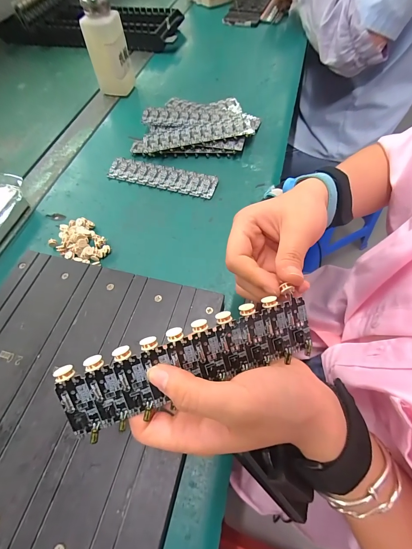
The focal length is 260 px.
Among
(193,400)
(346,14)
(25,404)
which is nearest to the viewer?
(193,400)

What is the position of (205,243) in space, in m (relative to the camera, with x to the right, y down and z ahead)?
(0.000, -0.037, 0.314)

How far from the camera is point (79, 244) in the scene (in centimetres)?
30.4

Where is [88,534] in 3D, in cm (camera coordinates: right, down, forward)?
(-7.9, 17.5, 17.8)

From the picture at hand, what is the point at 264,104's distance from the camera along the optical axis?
1.532 feet

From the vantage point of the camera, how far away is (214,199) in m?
0.346

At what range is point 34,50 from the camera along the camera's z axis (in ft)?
1.947

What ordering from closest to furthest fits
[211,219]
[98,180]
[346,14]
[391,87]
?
[211,219], [98,180], [346,14], [391,87]

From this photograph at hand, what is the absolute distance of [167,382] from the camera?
0.147 m

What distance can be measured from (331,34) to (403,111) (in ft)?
0.908

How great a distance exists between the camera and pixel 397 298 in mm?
227

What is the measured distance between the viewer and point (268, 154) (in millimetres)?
391

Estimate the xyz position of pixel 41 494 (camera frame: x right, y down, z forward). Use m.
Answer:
(-0.118, 0.158, 0.190)

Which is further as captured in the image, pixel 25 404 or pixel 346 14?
pixel 346 14

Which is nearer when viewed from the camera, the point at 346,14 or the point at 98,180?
the point at 98,180

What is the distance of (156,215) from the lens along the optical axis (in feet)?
1.116

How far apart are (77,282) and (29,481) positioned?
16.6 cm

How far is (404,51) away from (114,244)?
27.53 inches

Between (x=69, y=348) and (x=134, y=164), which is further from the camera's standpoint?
(x=134, y=164)

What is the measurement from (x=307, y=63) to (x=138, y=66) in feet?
1.298

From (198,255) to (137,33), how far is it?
1.717 ft

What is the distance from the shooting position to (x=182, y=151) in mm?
385

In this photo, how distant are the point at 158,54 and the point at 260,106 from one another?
26.6cm
